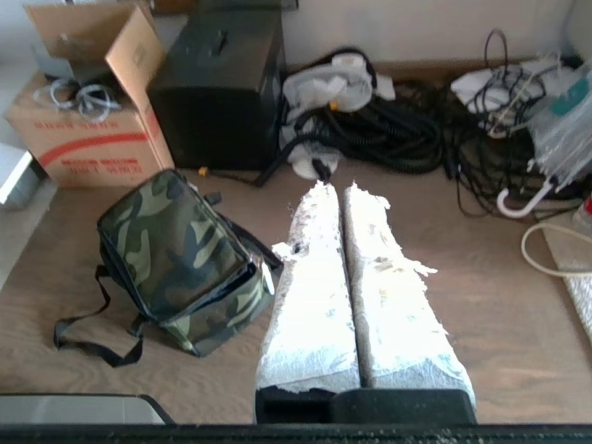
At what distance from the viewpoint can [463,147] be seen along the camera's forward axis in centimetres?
103.9

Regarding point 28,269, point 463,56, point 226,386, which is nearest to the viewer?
point 226,386

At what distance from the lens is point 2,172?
0.915 m

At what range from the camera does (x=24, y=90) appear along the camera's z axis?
0.919m

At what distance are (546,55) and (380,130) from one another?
2.004ft

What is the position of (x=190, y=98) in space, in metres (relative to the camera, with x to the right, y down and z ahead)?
(-0.232, -0.269, 0.873)

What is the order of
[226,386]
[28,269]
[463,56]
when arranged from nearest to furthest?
[226,386] → [28,269] → [463,56]

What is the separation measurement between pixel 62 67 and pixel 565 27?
1326 mm

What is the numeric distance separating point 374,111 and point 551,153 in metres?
0.454

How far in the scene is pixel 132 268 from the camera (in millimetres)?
681

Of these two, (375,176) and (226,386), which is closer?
(226,386)

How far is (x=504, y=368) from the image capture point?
2.278 feet

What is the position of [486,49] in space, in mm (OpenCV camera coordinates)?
(575, -521, 1177)

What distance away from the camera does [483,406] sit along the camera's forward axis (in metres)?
0.656

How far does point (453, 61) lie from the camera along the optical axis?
1214mm

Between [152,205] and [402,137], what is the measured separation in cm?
63.8

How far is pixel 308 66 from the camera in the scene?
1233mm

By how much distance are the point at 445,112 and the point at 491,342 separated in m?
0.651

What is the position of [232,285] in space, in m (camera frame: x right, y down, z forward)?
(-0.106, 0.105, 0.656)

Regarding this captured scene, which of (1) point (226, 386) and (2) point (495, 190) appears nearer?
(1) point (226, 386)

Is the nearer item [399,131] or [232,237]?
[232,237]

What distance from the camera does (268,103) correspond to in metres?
0.939

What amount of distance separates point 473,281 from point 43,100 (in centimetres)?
99.9
